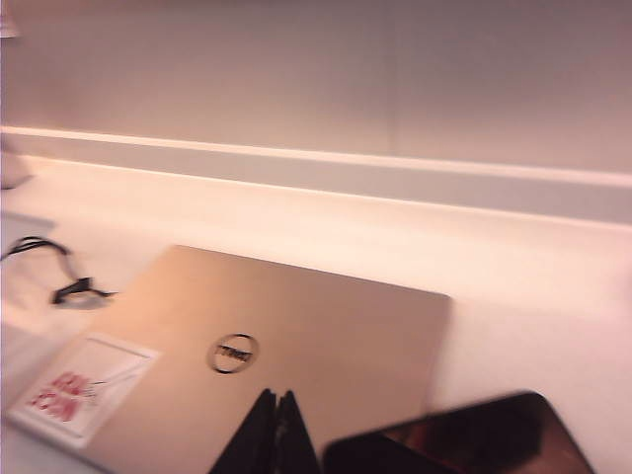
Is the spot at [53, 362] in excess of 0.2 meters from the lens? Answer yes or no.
yes
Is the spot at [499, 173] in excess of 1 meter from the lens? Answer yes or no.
no
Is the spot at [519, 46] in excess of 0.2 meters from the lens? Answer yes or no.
yes
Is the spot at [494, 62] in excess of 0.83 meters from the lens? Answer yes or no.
no
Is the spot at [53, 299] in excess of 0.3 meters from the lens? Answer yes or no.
yes
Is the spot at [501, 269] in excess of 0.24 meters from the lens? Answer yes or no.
yes
